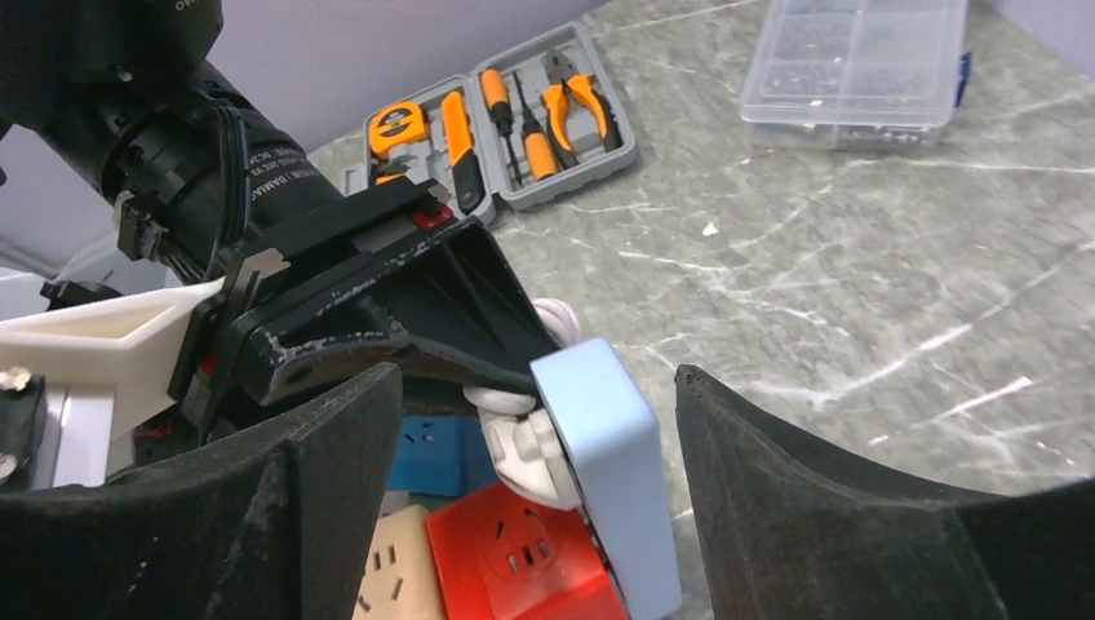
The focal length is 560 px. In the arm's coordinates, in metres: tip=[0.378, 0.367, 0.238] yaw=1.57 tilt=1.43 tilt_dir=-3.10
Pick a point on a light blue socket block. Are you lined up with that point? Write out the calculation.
Light blue socket block: at (602, 413)
Spot straight below the gripper: (561, 407)
Error right in the image ≈ 0.012 m
Error up in the image ≈ -0.004 m
Image right, in the arm's axes = (cos(yaw), sin(yaw)) = (cos(1.57), sin(1.57)) = (0.001, 1.000)
Image up, in the arm's axes = (-sin(yaw), cos(yaw)) = (-1.000, 0.001)
Move = error right × image right + error up × image up = 0.012 × (0.001, 1.000) + (-0.004) × (-1.000, 0.001) = (0.004, 0.012) m
New position = tip + move = (0.378, 0.367) + (0.004, 0.012) = (0.382, 0.379) m
Length of the move = √(0.004² + 0.012²) = 0.013 m
Lined up (within 0.02 m)? 0.013 < 0.02, so yes
